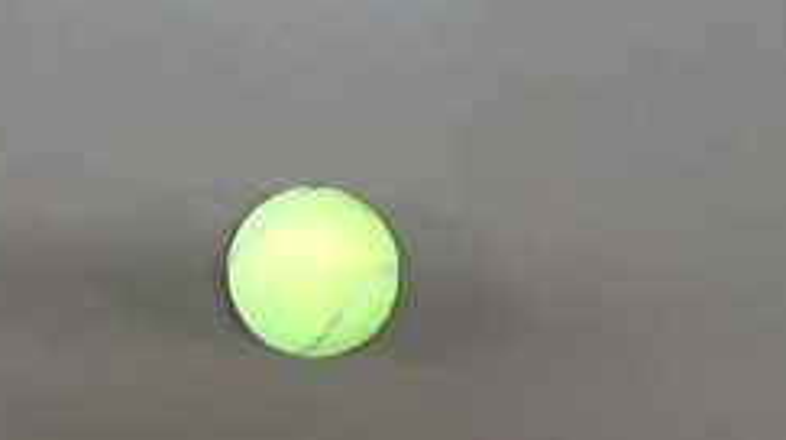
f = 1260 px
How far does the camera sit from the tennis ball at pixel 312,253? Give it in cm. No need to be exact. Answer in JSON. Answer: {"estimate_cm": 47}
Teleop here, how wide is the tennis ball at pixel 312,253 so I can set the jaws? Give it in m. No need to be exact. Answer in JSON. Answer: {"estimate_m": 0.06}
